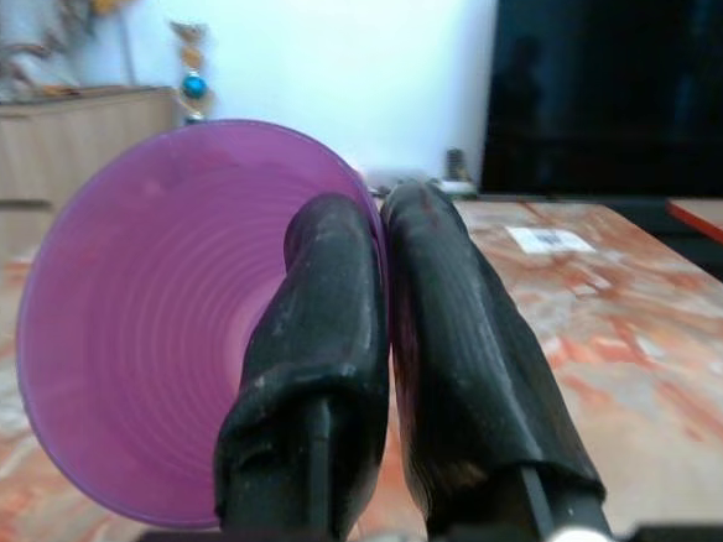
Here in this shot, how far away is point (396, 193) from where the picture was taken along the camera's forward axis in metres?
0.09

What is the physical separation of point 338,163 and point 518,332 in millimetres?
50

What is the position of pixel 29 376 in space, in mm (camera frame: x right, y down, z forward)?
(-59, 19, 89)

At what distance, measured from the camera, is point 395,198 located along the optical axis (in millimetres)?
89

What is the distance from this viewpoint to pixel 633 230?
73.6 cm

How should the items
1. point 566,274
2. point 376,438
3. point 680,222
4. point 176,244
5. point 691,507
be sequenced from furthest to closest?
point 680,222 → point 566,274 → point 691,507 → point 176,244 → point 376,438

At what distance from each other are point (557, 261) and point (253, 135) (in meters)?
0.57

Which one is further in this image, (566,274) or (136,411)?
(566,274)

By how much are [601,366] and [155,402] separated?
15.03 inches

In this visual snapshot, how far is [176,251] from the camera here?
4.83 inches

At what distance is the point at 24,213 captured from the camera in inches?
36.14

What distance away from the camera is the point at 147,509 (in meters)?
0.08

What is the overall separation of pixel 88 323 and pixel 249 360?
0.06m

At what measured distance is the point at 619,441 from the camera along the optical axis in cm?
32.8

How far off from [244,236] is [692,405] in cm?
36.7

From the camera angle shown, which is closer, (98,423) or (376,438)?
(376,438)

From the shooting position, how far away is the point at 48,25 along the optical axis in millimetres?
1107

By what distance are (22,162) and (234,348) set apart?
95.6 cm

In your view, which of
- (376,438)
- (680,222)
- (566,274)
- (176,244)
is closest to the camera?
(376,438)

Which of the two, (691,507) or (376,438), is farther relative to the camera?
(691,507)

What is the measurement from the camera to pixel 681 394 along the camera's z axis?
37.3 cm

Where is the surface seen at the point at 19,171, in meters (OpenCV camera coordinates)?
(-0.606, -0.176, 0.879)

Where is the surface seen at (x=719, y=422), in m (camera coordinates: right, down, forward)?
(0.241, 0.102, 0.343)
